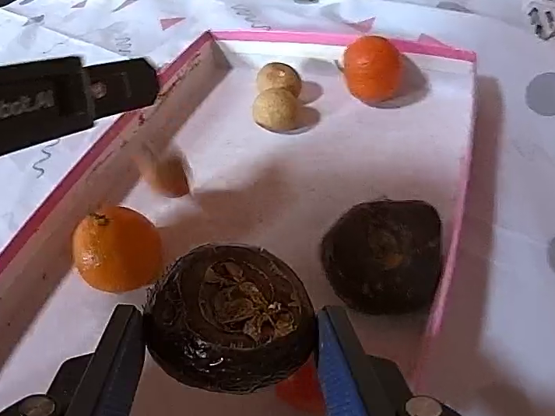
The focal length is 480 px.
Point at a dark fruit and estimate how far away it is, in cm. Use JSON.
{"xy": [231, 319], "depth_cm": 11.1}
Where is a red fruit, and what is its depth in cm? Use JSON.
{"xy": [299, 390], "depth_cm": 15.1}
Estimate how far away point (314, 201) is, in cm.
22.9
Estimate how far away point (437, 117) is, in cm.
25.1
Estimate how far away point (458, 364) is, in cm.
15.8
